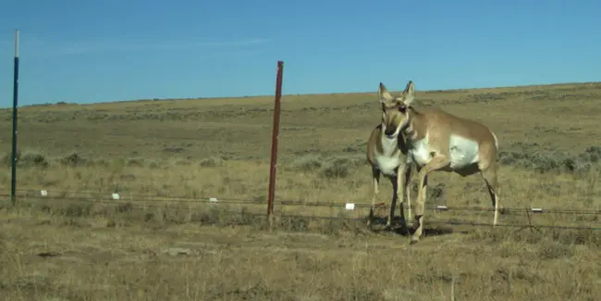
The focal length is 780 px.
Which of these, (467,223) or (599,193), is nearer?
(467,223)

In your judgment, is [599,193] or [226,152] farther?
[226,152]

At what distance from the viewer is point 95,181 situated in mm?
19922

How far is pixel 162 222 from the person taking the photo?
39.8ft

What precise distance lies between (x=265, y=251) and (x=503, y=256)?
112 inches

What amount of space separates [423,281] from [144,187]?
38.3 ft

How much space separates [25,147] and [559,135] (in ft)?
108

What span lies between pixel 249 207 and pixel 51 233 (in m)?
4.51

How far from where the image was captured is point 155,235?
424 inches

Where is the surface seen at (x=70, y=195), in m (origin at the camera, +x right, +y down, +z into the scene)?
(-4.68, 0.92, 15.89)

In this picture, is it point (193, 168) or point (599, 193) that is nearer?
point (599, 193)

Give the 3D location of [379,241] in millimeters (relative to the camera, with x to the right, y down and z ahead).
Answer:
(1068, 1224, 10539)

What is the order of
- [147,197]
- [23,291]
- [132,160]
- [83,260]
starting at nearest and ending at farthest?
[23,291]
[83,260]
[147,197]
[132,160]

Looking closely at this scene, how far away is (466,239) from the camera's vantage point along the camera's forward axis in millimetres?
10414

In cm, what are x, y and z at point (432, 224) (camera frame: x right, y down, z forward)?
(204, 115, 1210)

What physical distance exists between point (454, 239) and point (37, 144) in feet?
132

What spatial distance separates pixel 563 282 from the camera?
24.1 feet

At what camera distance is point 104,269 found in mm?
8156

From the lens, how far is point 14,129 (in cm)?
1409

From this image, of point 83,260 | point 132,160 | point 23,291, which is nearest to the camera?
point 23,291

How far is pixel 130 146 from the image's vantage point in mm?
46594

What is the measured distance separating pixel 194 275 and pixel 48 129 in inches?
2279

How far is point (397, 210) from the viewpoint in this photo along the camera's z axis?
1431 centimetres
